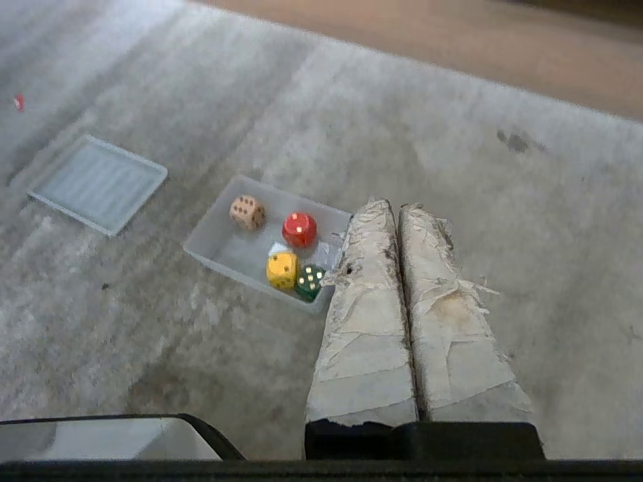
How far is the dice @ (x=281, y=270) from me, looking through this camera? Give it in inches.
29.4 inches
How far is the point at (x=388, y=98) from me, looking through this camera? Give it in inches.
38.8 inches
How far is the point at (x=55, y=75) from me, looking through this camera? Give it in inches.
48.0 inches
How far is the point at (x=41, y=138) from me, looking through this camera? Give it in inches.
43.3 inches
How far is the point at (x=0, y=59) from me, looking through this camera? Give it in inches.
50.9 inches
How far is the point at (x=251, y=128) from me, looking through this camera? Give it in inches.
39.6 inches
